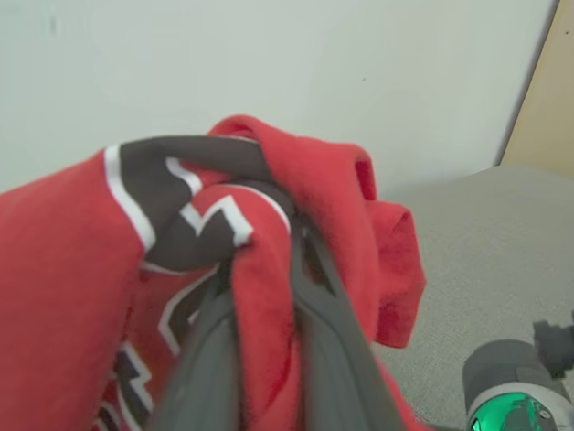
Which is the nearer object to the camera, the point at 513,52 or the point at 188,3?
the point at 188,3

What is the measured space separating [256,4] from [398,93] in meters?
0.44

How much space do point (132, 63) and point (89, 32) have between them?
6.2 cm

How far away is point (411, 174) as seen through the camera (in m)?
1.15

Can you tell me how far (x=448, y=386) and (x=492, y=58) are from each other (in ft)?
3.38

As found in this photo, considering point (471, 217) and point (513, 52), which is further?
point (513, 52)

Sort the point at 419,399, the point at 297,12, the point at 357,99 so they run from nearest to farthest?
the point at 419,399
the point at 297,12
the point at 357,99

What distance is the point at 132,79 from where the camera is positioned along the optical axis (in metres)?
0.53

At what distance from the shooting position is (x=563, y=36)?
50.94 inches

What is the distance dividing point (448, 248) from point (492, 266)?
6.6 centimetres

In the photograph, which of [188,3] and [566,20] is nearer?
[188,3]

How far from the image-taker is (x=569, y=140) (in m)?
1.32

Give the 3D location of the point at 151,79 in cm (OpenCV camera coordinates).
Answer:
(-16.9, -17.1, 54.7)

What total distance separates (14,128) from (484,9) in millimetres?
1058

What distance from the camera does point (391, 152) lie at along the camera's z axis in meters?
1.03

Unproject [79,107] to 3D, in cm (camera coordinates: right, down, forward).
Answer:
(-23.9, -12.5, 49.9)

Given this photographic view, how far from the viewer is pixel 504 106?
1423 millimetres

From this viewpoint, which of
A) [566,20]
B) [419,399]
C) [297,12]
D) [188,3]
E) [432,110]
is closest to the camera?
[419,399]

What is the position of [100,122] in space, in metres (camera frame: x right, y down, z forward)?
(-0.225, -0.113, 0.523)

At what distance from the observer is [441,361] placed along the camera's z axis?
485 mm

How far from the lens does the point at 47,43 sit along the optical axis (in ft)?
1.47

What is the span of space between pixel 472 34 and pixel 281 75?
619mm

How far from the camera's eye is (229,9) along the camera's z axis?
0.58 meters
